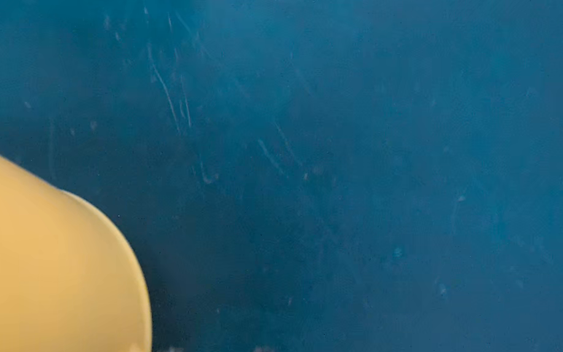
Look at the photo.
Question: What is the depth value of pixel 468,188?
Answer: Approx. 21.0 cm.

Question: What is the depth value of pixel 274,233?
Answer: Approx. 18.9 cm.

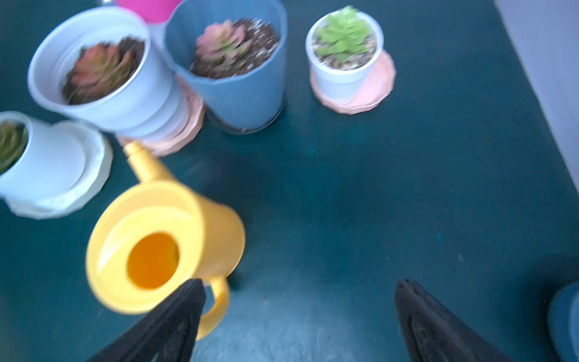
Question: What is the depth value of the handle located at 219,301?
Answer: Approx. 20.7 cm.

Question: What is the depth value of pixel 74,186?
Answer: Approx. 28.7 cm.

